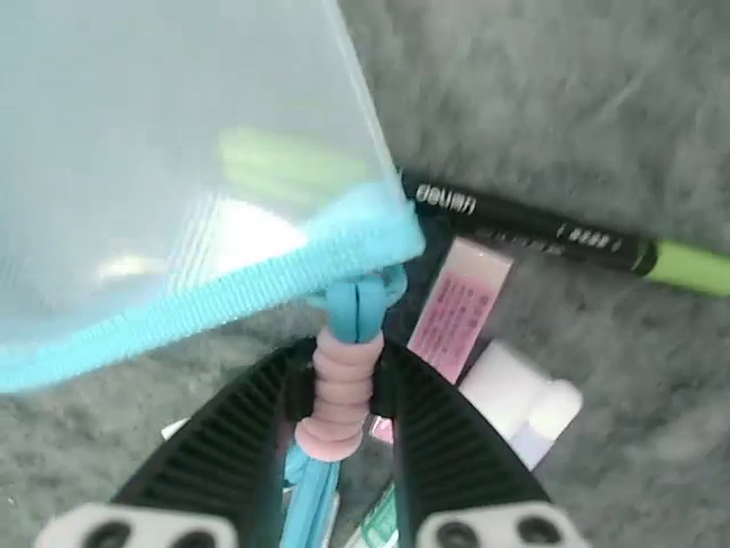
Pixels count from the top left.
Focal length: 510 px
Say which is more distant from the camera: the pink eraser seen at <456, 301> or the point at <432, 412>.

Looks like the pink eraser seen at <456, 301>.

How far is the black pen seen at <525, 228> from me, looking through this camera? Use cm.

Close to 15 cm.

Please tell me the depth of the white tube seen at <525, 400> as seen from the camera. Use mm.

It's roughly 159 mm from the lens.

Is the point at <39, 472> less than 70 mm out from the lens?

no

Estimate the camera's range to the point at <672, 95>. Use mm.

It's roughly 141 mm from the lens.

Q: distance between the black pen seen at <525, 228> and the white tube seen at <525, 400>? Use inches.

They're about 2 in apart.

